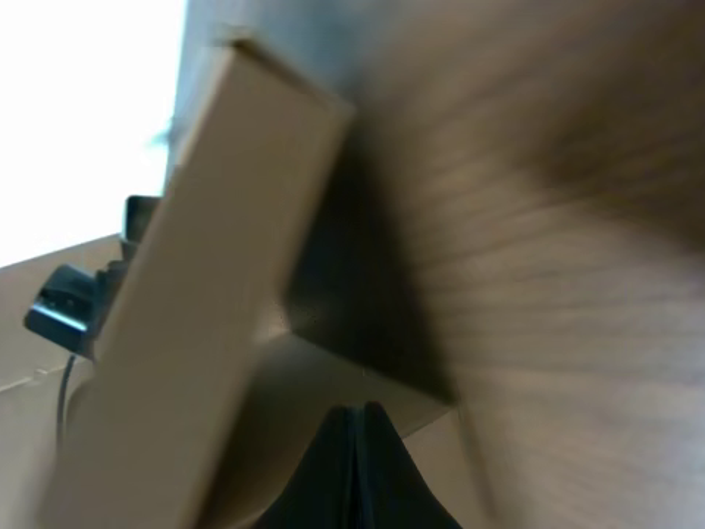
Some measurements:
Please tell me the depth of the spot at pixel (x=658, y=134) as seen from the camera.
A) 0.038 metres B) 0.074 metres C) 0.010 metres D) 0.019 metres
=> B)
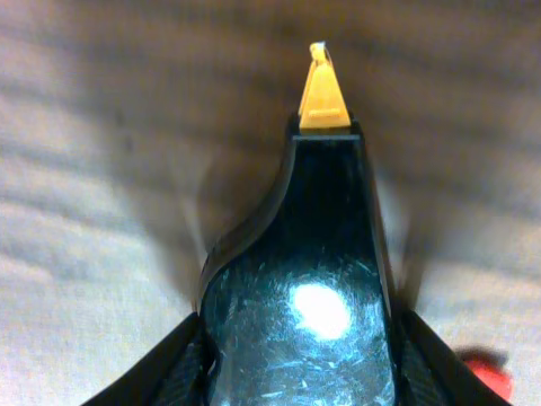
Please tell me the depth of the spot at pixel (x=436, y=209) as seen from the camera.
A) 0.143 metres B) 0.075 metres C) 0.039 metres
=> B)
